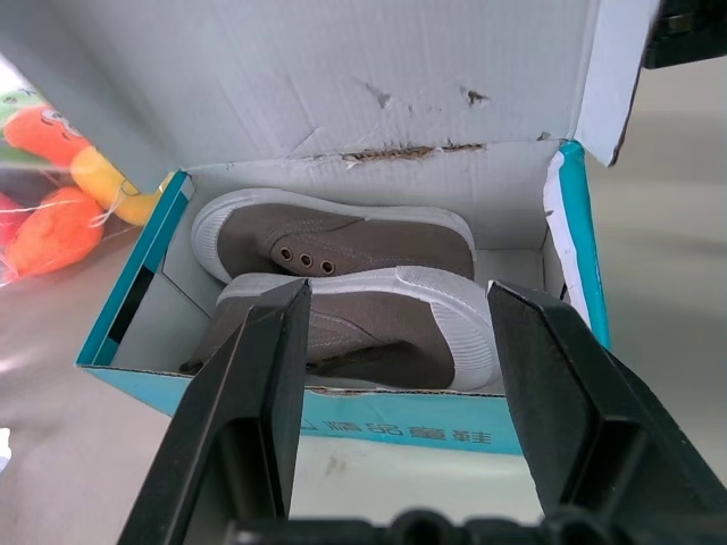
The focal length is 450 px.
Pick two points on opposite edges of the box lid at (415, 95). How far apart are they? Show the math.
Real size: about 23.2 cm
Opposite edges: (47, 95), (632, 95)
Apparent size = 632 - 47 = 585 px
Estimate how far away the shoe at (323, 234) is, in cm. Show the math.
Real size: about 15.2 cm
Opposite edges: (192, 236), (470, 232)
Apparent size = sqrt((470 - 192)^2 + (236 - 232)^2) = 278 px
Distance = focal length * real size / apparent size = 450 * 15.2 / 278 = 24.6 cm
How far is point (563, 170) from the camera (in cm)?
19.1
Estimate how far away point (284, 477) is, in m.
0.069
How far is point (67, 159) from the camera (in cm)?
32.0
